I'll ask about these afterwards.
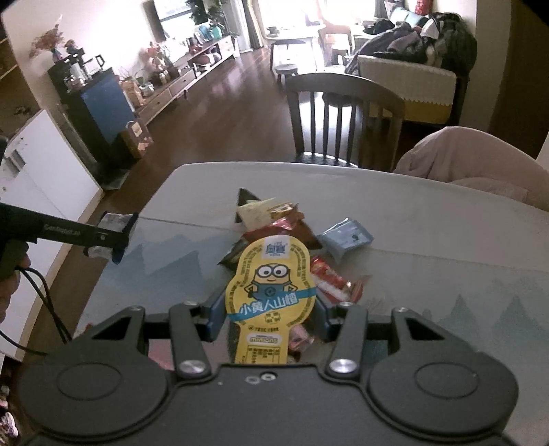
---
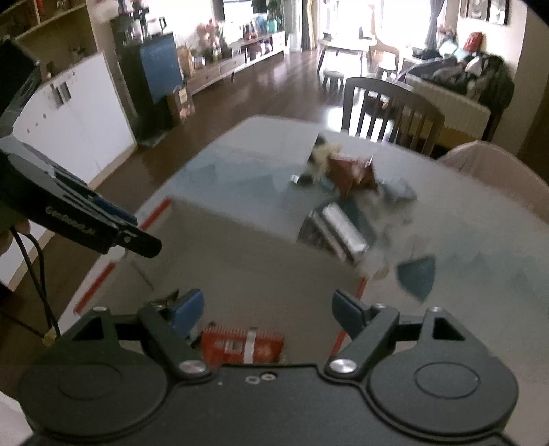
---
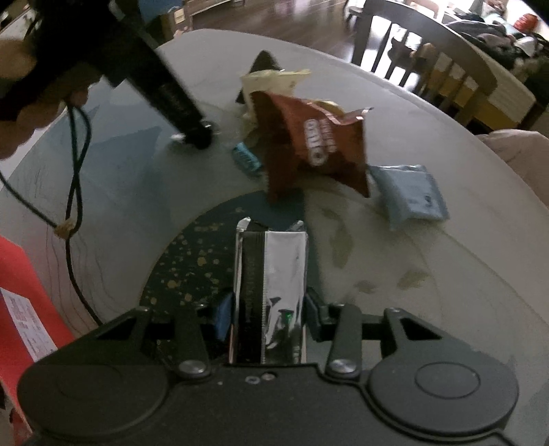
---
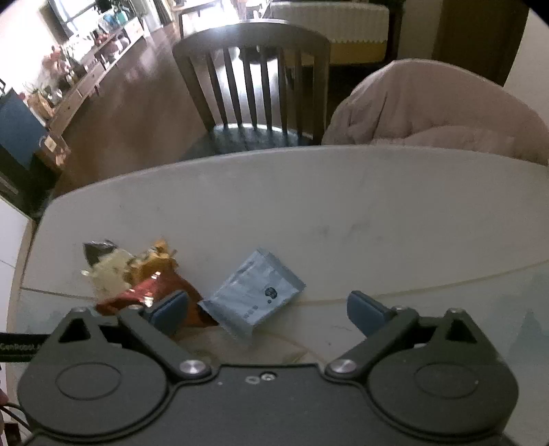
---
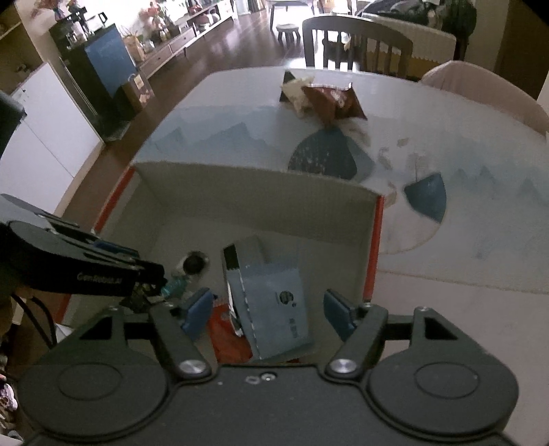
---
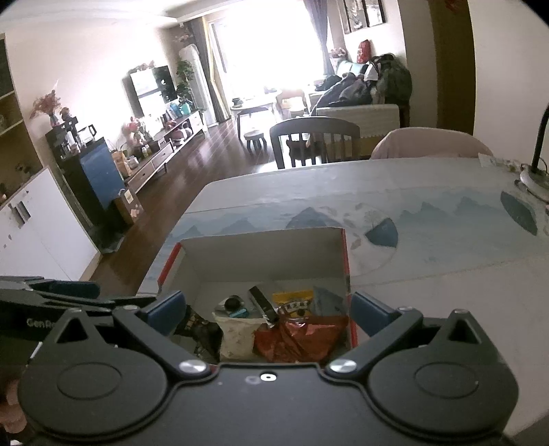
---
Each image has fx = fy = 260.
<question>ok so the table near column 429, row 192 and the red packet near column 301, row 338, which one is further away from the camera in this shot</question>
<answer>table</answer>
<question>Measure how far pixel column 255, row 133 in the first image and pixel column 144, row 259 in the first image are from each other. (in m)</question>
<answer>1.69</answer>
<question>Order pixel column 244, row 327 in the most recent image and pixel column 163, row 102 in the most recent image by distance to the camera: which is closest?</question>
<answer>pixel column 244, row 327 in the most recent image</answer>
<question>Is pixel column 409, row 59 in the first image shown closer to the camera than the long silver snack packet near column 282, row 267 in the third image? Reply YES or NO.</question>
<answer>NO</answer>
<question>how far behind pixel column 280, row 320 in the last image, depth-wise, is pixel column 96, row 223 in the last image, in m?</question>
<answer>1.58</answer>
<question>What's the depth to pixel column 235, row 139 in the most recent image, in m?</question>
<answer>3.51</answer>
